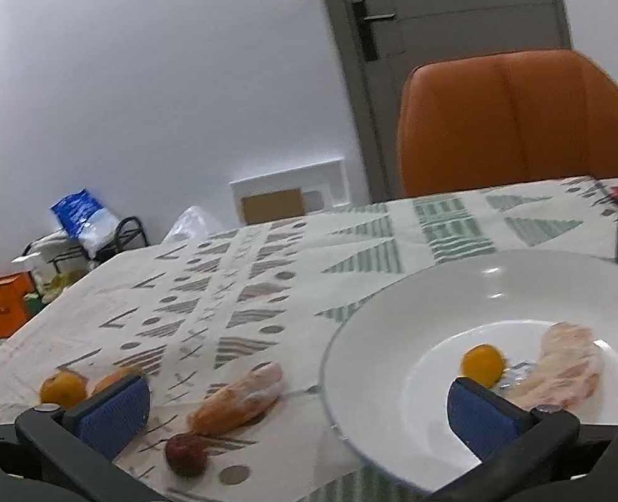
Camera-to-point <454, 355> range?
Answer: Around 0.9 feet
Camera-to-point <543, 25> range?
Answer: Around 4.7 feet
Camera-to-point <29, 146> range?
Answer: Around 6.4 feet
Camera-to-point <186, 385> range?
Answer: Around 1.1 feet
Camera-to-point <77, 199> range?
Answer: Around 6.2 feet
